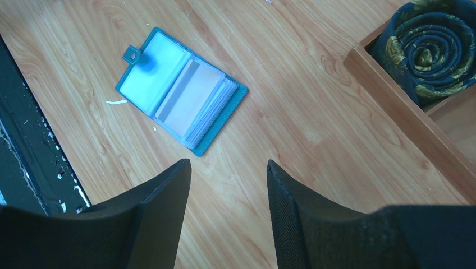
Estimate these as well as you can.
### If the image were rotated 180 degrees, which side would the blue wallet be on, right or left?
right

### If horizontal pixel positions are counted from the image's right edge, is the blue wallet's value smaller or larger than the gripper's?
larger

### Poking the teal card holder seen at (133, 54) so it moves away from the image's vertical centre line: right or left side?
right

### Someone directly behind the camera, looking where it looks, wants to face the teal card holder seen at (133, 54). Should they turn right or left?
left

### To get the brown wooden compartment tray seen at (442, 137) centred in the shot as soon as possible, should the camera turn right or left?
right

